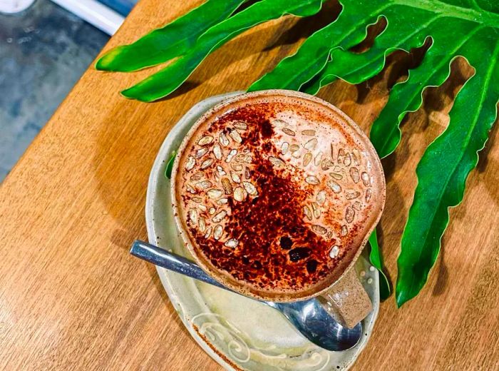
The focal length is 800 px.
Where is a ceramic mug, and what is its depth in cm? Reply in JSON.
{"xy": [321, 182], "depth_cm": 41.0}
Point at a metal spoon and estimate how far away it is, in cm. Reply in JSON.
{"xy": [292, 311], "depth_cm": 43.2}
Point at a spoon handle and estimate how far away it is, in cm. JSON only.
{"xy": [171, 262], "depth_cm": 41.4}
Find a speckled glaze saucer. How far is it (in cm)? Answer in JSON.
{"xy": [229, 310], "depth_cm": 43.7}
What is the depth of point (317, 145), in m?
0.41
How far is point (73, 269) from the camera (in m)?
0.44
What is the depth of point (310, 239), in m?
0.41
